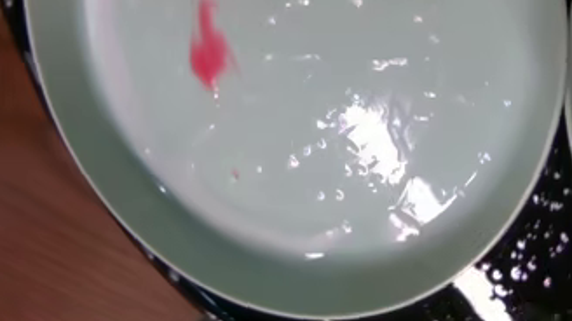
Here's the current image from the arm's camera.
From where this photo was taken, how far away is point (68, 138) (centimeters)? Approximately 23cm.
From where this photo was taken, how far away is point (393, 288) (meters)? Maybe 0.19m.
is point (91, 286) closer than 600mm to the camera yes
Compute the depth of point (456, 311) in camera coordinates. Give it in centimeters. 19cm.
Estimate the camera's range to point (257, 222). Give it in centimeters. It's 22cm away.
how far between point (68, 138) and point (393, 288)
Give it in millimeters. About 135mm apart.
